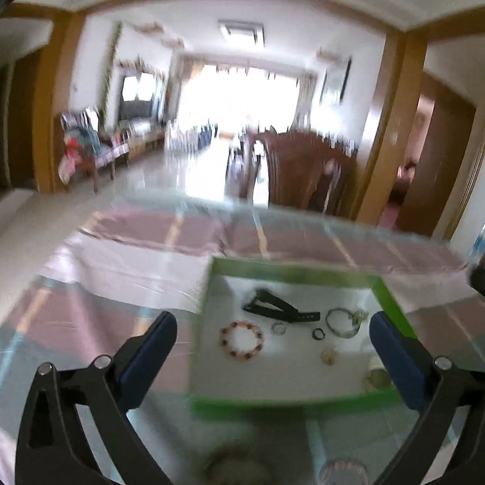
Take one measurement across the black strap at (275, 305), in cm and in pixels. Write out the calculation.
Physical span ≈ 10.7 cm
Endpoints: (251, 299), (320, 318)
Apparent span = √((320 - 251)² + (318 - 299)²) = 72 px
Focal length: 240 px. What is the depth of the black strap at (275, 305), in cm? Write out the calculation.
Depth = focal length × physical span / apparent span = 240 × 10.7 / 72 = 35.7 cm
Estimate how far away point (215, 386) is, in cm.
23.0
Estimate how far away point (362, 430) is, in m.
0.203
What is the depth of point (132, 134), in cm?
312.6
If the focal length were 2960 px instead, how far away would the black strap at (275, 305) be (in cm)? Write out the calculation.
Depth = focal length × physical span / apparent span = 2960 × 10.7 / 72 = 439.9 cm
